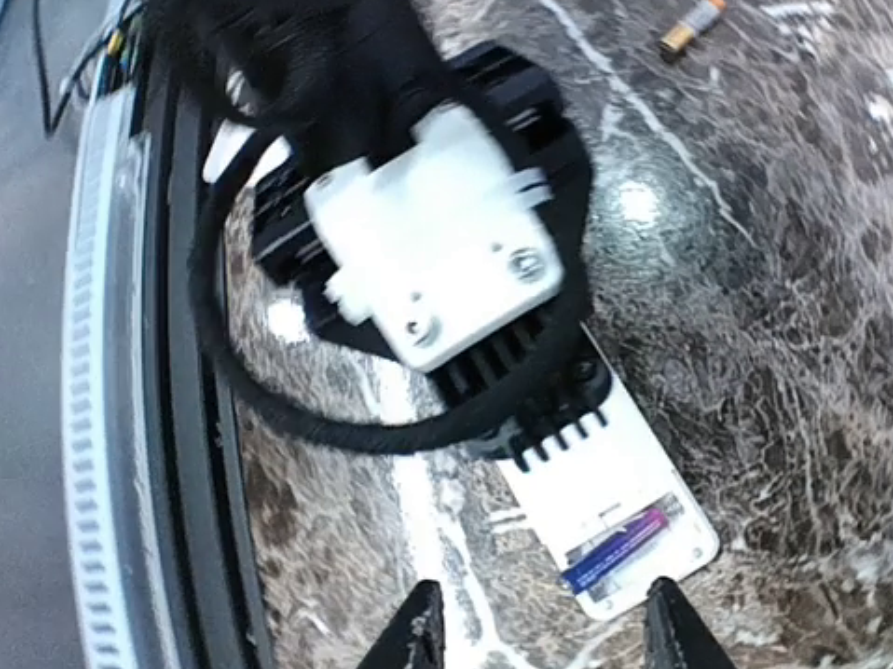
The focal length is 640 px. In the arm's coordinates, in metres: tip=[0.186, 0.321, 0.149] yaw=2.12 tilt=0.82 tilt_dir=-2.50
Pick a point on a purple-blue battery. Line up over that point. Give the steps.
Purple-blue battery: at (647, 524)
Spot straight below the gripper: (578, 561)
Offset right in the picture: about 0.025 m
Offset up in the picture: about 0.013 m
Picture right, in the arm's axes = (cos(yaw), sin(yaw)) = (cos(2.12), sin(2.12)) = (-0.522, 0.853)
Picture up, in the arm's axes = (-sin(yaw), cos(yaw)) = (-0.853, -0.522)
Move = offset right * picture right + offset up * picture up = 0.025 * (-0.522, 0.853) + 0.013 * (-0.853, -0.522) = (-0.024, 0.015) m
Target = tip + move = (0.186, 0.321) + (-0.024, 0.015) = (0.162, 0.336) m
Length of the move = sqrt((-0.024)^2 + 0.015^2) = 0.028 m
Lined up before the move (within 0.02 m)? 0.028 >= 0.02, so no
